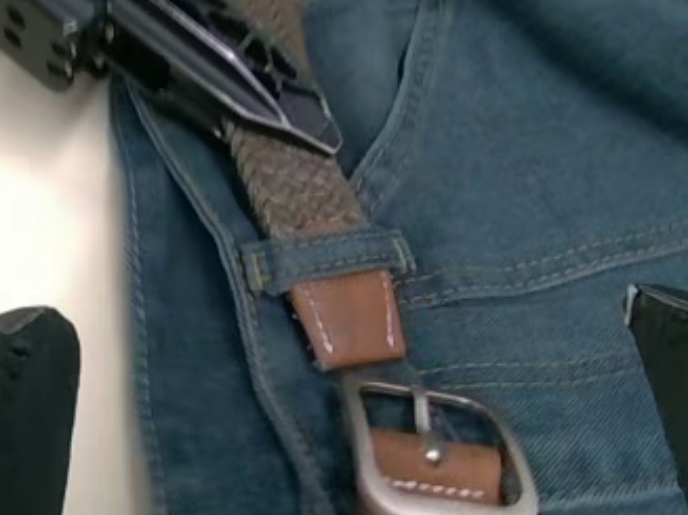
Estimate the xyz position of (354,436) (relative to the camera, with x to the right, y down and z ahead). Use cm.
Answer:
(0.2, 4.0, 18.4)

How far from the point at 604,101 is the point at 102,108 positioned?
0.566 ft

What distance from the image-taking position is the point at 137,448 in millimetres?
205

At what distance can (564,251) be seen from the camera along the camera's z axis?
10.07 inches

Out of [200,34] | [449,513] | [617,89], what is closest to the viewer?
[449,513]

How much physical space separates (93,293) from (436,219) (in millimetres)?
103

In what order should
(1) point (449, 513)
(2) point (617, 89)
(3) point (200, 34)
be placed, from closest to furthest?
(1) point (449, 513) → (3) point (200, 34) → (2) point (617, 89)

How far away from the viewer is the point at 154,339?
216 millimetres

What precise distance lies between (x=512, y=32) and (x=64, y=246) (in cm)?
17.4

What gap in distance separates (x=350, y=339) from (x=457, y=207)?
7.1 cm

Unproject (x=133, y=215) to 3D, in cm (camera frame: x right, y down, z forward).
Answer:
(-6.0, -1.2, 23.3)

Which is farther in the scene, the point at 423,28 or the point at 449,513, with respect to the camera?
the point at 423,28

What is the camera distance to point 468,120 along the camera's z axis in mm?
282

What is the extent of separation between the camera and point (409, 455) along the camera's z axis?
7.16 inches

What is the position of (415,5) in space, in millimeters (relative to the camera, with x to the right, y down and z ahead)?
(27, -95, 316)

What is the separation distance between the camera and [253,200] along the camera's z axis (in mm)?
222

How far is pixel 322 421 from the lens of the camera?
0.20m

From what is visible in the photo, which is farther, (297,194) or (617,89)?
(617,89)

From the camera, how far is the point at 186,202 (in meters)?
0.23

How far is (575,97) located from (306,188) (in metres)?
0.12

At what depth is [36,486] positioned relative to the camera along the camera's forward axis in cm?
8.3

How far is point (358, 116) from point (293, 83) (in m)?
0.04
